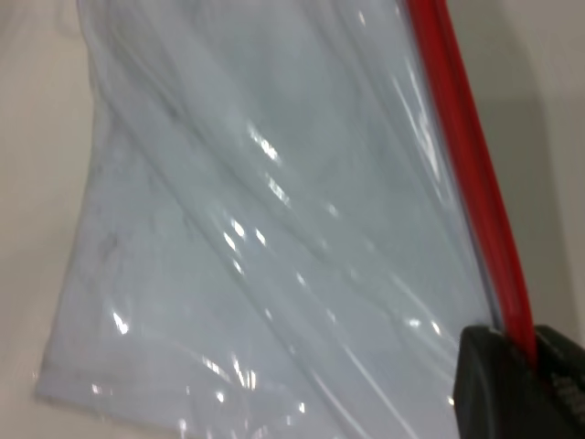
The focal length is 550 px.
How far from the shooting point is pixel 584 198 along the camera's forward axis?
6.36 inches

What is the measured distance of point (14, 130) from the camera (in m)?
0.325

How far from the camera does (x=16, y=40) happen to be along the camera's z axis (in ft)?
1.155

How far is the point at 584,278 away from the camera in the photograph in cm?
15.6

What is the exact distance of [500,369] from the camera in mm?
110

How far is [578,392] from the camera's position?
99 mm

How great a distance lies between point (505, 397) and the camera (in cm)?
10.4

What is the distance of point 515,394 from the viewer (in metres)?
0.101
